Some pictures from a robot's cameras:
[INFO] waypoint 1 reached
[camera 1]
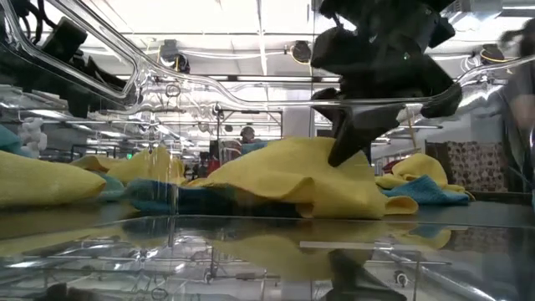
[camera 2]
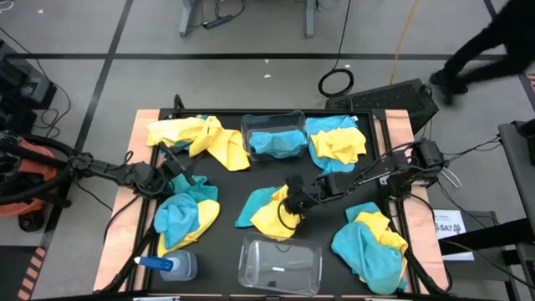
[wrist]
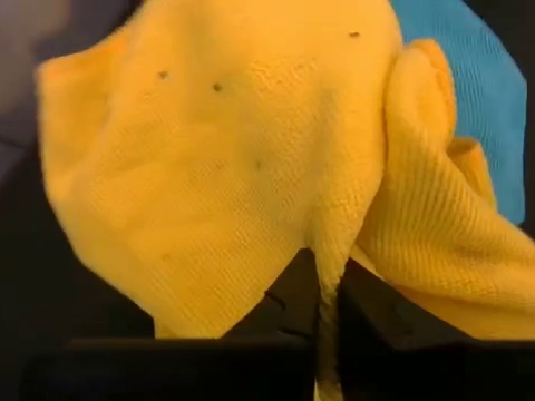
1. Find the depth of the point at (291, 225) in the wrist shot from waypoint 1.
10.7 centimetres
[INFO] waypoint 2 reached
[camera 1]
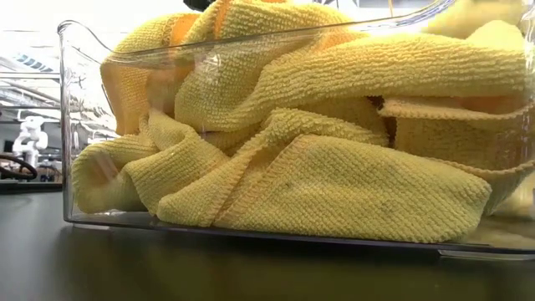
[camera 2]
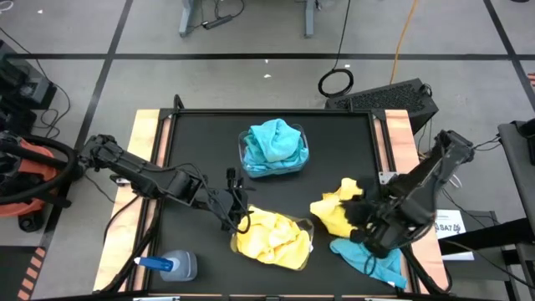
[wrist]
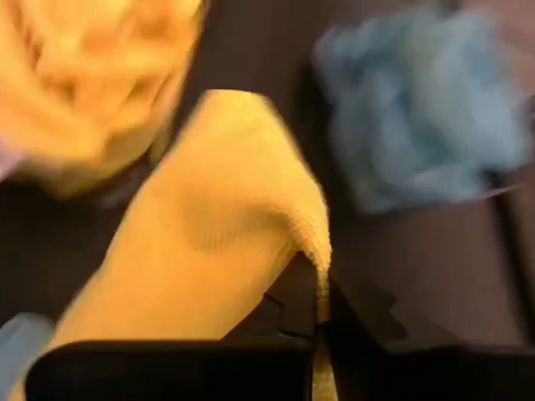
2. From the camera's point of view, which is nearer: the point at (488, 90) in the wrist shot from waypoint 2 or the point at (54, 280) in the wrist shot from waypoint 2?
the point at (54, 280) in the wrist shot from waypoint 2
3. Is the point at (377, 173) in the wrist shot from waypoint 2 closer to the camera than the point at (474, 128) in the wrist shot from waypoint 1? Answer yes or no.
no
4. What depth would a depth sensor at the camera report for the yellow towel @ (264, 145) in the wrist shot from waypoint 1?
11.0 centimetres
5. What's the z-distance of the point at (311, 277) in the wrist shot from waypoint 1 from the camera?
8.3 centimetres
